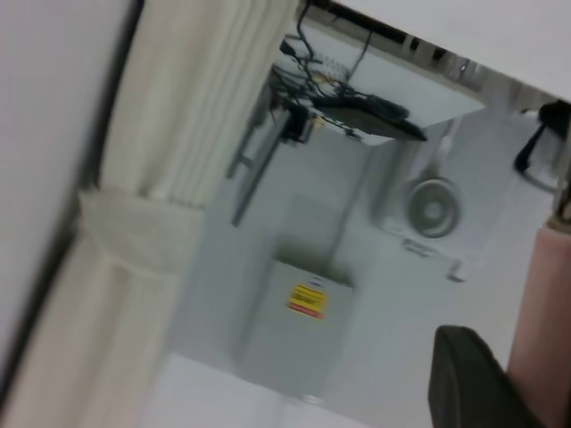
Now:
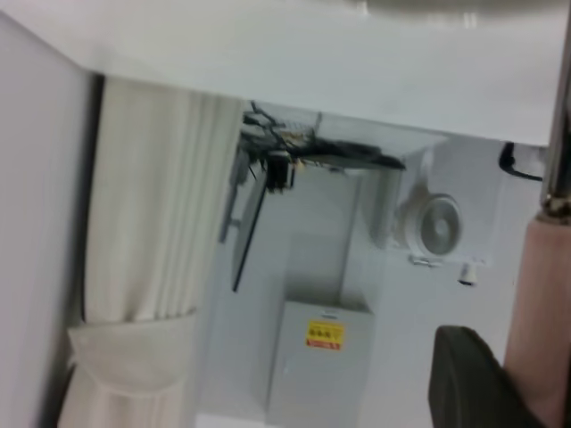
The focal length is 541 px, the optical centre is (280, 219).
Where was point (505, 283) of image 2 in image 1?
[491, 286]
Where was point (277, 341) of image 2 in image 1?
[258, 297]
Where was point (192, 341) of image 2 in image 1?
[198, 236]
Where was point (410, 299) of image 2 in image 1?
[396, 282]
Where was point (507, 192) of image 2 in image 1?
[514, 196]
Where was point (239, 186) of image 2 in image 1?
[255, 128]
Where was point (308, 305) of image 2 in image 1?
[295, 268]
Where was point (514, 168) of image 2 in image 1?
[528, 171]
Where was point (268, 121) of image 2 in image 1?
[306, 53]
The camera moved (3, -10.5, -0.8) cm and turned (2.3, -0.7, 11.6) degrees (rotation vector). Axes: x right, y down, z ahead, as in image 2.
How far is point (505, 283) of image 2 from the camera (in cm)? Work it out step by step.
Match in image 1: (491, 286)
Lens distortion: small
Without the rotation = (491, 286) rotated by (-2.3, 0.7, -11.6) degrees = (511, 263)
Parallax in y = 263 − 283 = -20 px
Pixels from centre = 263 − 219 = 44 px
Depth = (focal length × move down − pixels from centre × move ahead) / parallax = (541 × (-10.5) − 44 × (-0.8)) / (-20) = (-5680.5 − (-35.2)) / (-20) = -5645.3 / (-20) = 282.3 cm
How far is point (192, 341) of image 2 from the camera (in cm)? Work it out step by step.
Match in image 1: (198, 236)
Lens distortion: small
Without the rotation = (198, 236) rotated by (-2.3, 0.7, -11.6) degrees = (212, 273)
Parallax in y = 273 − 341 = -68 px
Pixels from centre = 273 − 219 = 54 px
Depth = (focal length × move down − pixels from centre × move ahead) / parallax = (541 × (-10.5) − 54 × (-0.8)) / (-68) = (-5680.5 − (-43.2)) / (-68) = -5637.3 / (-68) = 82.9 cm
